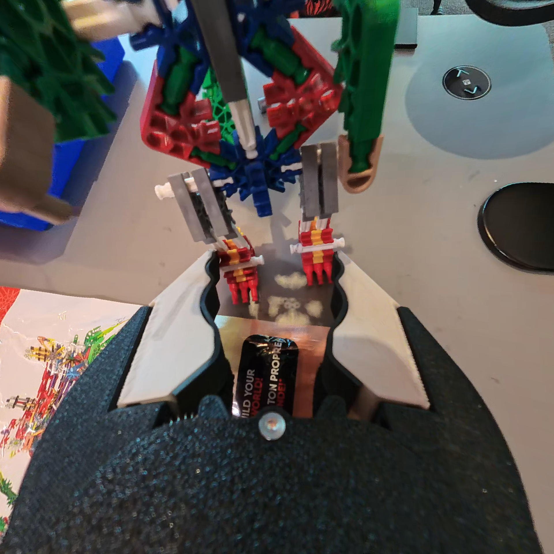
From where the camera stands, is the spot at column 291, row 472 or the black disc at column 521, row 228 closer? spot at column 291, row 472
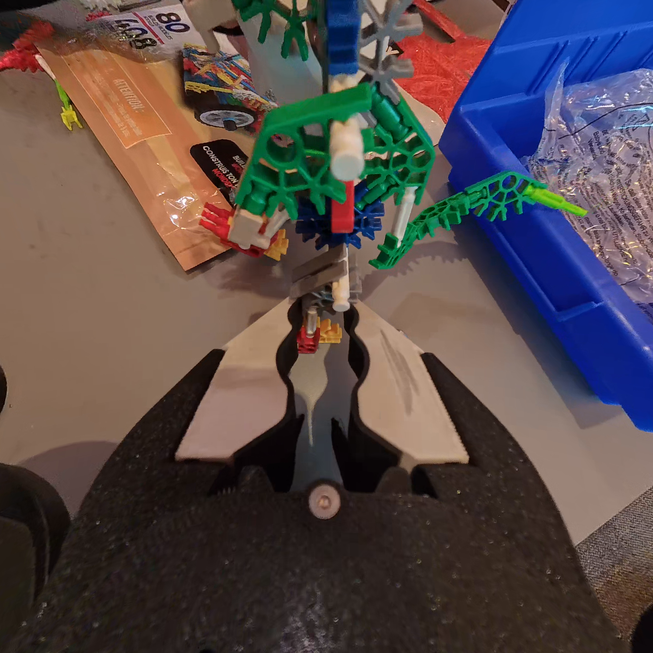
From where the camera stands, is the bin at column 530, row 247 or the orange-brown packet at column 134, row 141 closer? bin
